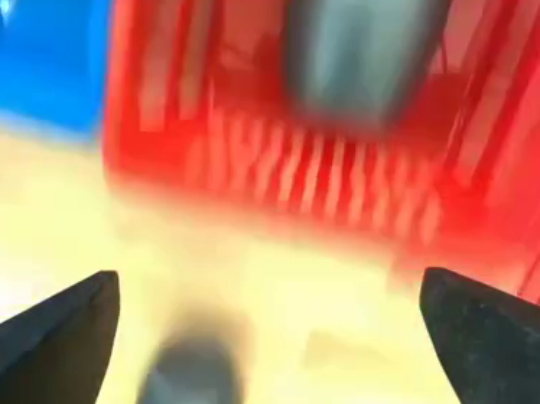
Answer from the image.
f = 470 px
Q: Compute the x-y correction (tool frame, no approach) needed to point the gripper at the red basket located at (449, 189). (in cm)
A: right 6.2 centimetres; up 0.8 centimetres
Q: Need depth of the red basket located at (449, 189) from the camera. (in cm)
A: 16.1 centimetres
